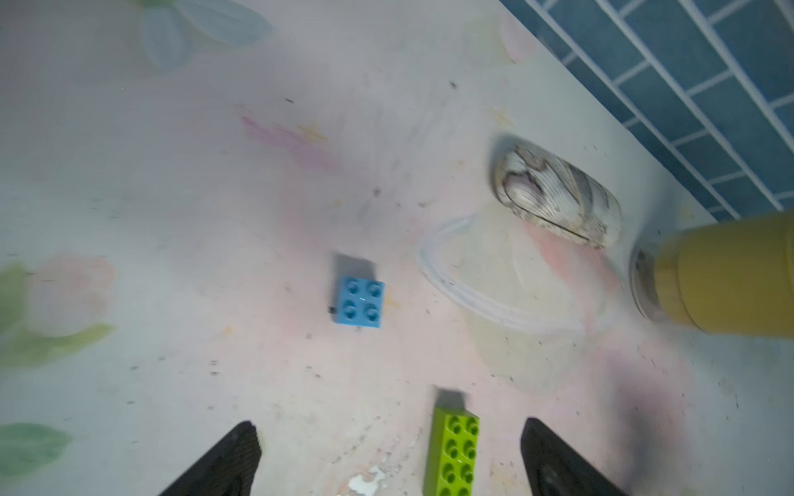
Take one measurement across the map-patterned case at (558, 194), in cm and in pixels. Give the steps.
Real size ≈ 6.5 cm
Opposite edges: (542, 227), (574, 165)
Size in pixels = √((574 - 542)² + (227 - 165)²) = 70 px
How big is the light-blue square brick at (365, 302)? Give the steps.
Real size ≈ 3.4 cm
Opposite edges: (336, 299), (382, 304)
Size in pixels = √((382 - 336)² + (304 - 299)²) = 46 px
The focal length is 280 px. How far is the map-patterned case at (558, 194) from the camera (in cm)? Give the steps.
Depth = focal length · real size / size in pixels = 280 · 6.5 / 70 = 26.0 cm
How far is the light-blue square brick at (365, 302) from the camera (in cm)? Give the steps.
Depth = focal length · real size / size in pixels = 280 · 3.4 / 46 = 20.7 cm
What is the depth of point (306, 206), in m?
0.213
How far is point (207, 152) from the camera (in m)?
0.194
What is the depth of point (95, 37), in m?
0.178
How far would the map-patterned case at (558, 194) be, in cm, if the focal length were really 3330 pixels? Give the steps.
Depth = focal length · real size / size in pixels = 3330 · 6.5 / 70 = 309.2 cm
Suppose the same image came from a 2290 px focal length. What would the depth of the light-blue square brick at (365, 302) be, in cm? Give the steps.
Depth = focal length · real size / size in pixels = 2290 · 3.4 / 46 = 169.3 cm
